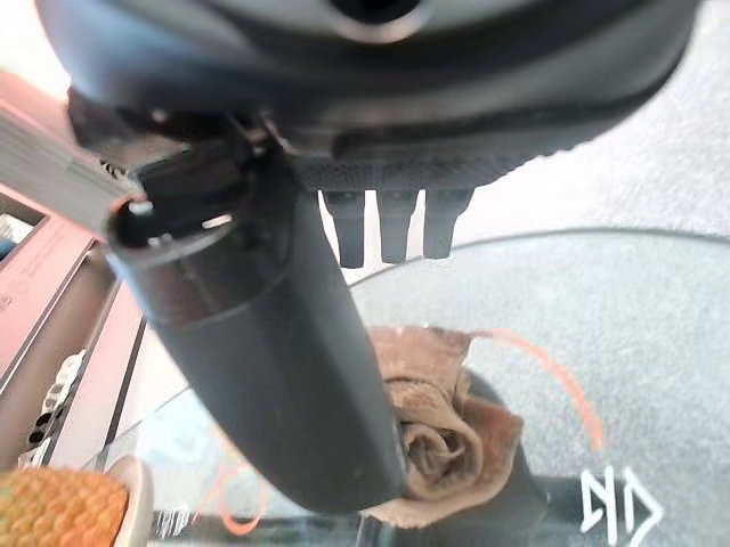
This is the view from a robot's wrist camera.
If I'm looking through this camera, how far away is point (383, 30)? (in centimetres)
It's roughly 4.4 cm from the lens.
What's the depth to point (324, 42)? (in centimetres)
Close to 4.5 cm.
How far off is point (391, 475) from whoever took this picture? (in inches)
Looks like 3.3 in.
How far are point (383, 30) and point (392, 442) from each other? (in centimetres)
roughly 8.3 cm
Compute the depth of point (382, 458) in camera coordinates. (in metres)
Somewhere near 0.081 m.
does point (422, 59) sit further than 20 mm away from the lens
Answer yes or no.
Yes
